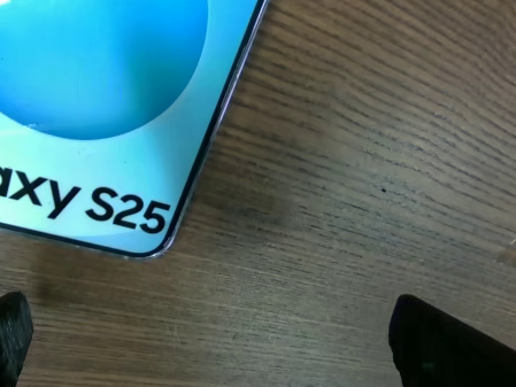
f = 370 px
Input: What's the left-right and up-down distance between where the gripper is pointing and the phone?
Output: left: 3.5 cm, up: 5.7 cm
Input: How far forward is the phone, measured from the fingertips along where the gripper points?
Output: 0.7 cm
